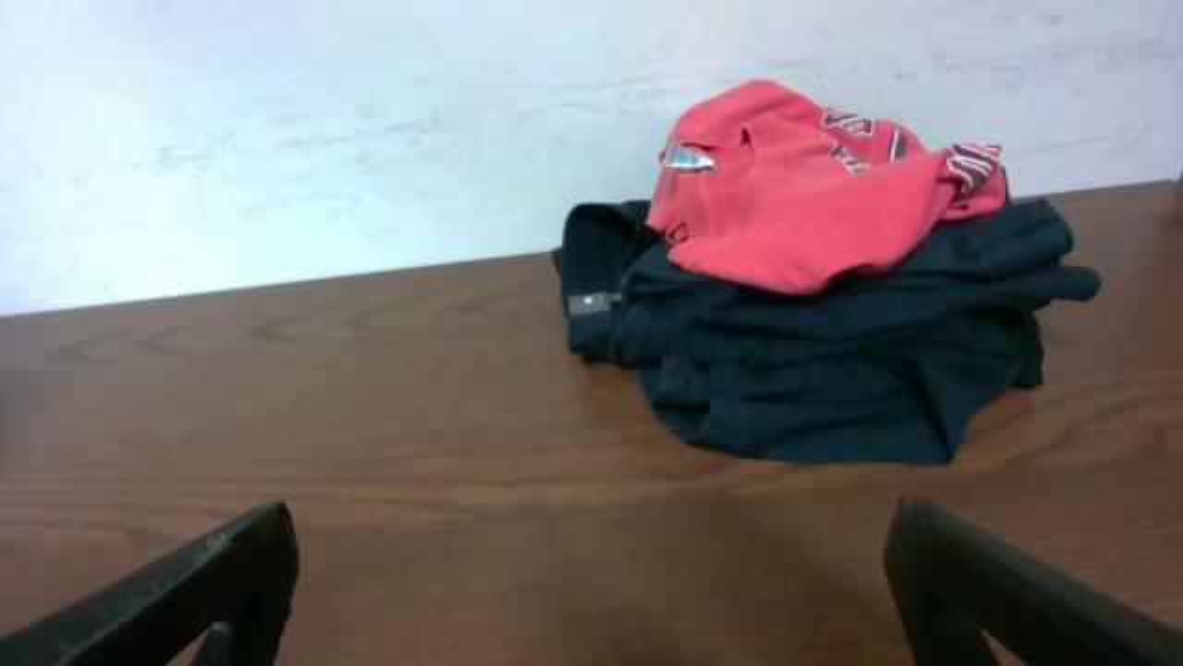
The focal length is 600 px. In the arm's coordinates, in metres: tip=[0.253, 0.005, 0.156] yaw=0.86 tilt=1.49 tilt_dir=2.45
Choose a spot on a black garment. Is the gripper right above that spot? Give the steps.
Black garment: at (847, 372)
Spot straight below the gripper: below the image
Gap right in the image: about 0.131 m
Gap up in the image: about 0.230 m
Image right, in the arm's axes = (cos(yaw), sin(yaw)) = (cos(0.86), sin(0.86)) = (0.652, 0.758)
Image up, in the arm's axes = (-sin(yaw), cos(yaw)) = (-0.758, 0.652)
Move = gap right * image right + gap up * image up = 0.131 * (0.652, 0.758) + 0.230 * (-0.758, 0.652) = (-0.089, 0.249) m
Target = tip + move = (0.253, 0.005) + (-0.089, 0.249) = (0.164, 0.254) m
Length of the move = sqrt((-0.089)^2 + 0.249^2) = 0.264 m
Lined up (within 0.02 m)? 0.264 >= 0.02, so no
